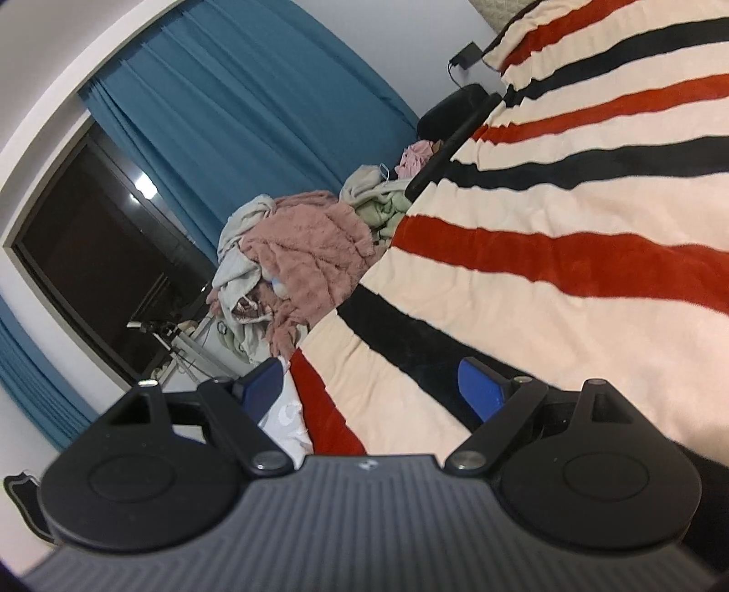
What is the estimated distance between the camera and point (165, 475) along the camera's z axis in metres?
0.045

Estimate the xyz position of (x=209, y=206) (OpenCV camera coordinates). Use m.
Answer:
(-0.828, -0.392, 1.572)

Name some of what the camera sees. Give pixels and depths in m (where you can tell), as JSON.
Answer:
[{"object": "window", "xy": [91, 255]}, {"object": "white garment", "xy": [287, 419], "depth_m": 0.547}]

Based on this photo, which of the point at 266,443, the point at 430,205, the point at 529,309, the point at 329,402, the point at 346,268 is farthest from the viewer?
the point at 346,268

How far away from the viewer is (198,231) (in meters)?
1.562

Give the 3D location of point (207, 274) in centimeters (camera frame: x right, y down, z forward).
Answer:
(-94.1, -4.4, 179.2)

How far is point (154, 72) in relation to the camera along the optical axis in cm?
137.4

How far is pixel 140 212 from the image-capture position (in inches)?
63.79

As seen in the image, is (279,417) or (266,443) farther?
(279,417)

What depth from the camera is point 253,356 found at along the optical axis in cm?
130.9

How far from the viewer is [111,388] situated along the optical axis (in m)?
1.507

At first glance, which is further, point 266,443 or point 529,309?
point 529,309

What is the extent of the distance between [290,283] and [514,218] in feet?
2.794

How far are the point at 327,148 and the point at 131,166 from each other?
1.196 m

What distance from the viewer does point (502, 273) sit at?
1.428 ft

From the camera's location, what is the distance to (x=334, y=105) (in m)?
1.745

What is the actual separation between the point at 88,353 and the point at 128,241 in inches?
28.76

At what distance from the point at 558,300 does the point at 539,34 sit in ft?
2.933
